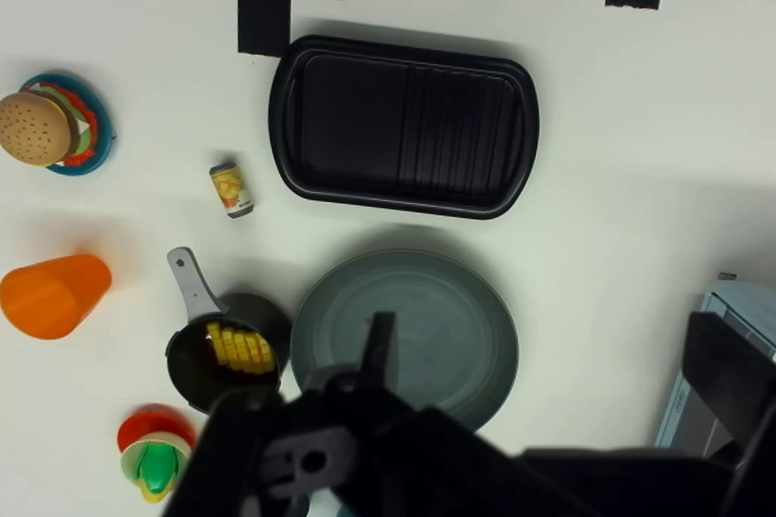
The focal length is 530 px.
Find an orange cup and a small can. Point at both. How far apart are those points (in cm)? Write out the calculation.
Orange cup: pixel (35, 292), depth: about 55.9 cm
Small can: pixel (225, 173), depth: about 52.8 cm
Gap in the image plane: about 24.3 cm
Depth gap = 55.9 - 52.8 = 3.1 cm
Straight-line distance = sqrt(gap in the image plane^2 + depth gap^2) = sqrt(24.3^2 + 3.1^2) = 24.5 cm
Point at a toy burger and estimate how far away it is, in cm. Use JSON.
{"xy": [51, 124], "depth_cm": 48.1}
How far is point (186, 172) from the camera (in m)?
0.554
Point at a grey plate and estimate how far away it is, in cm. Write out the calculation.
Location: (454, 325)
Edges: (302, 305), (517, 357)
Size in the image = sqrt((517 - 302)^2 + (357 - 305)^2) = 221 px
Real size: about 23.7 cm
Depth = focal length * real size / size in the image = 530 * 23.7 / 221 = 56.8 cm
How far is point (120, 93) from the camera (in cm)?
52.9
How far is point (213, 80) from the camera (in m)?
0.522
